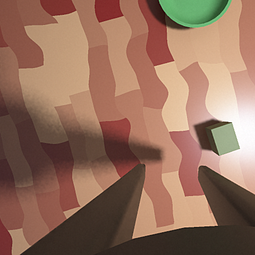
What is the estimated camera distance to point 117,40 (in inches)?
7.79

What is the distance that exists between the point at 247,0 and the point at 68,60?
0.21m

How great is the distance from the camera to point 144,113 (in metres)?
0.20

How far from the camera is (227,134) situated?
0.16 metres

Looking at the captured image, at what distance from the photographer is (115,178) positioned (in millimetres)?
211

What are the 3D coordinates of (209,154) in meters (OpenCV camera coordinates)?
(0.095, 0.032, 0.189)

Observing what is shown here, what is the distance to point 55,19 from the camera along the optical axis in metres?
0.21

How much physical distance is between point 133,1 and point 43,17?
0.323 ft

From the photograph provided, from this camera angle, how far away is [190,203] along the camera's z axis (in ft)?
0.65

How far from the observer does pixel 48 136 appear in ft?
0.72

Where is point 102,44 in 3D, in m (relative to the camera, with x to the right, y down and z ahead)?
(-0.025, -0.091, 0.201)

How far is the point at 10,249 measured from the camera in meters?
0.24

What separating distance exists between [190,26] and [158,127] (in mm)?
109

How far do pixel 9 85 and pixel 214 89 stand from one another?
0.753 ft
